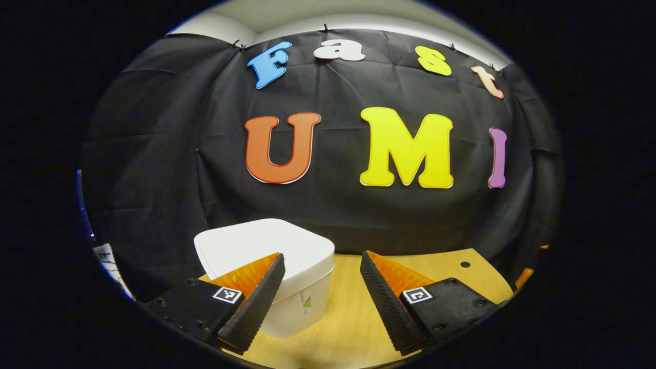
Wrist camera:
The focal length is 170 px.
What depth would a depth sensor at the camera report for the point at (366, 262)?
0.128 m.

How far off is the point at (344, 98) from whoever took this picture?
0.494 m.

From the camera, how far is the point at (288, 182)?
0.550 m.

